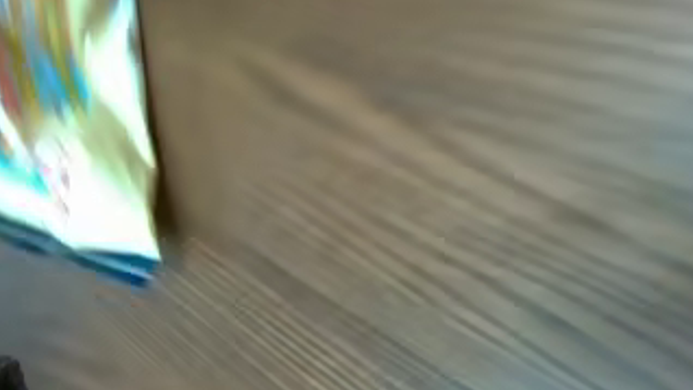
Find which of the spot at pixel [423, 168] and the spot at pixel [116, 386] lies farther from the camera. spot at pixel [116, 386]
Distance of the spot at pixel [423, 168] relative to the spot at pixel [378, 253]? [millimeters] A rough figure will do. Number only. 34
Checking: how far is the spot at pixel [626, 367] from my camera right now? [millimeters] A rough figure will do. Number only. 188
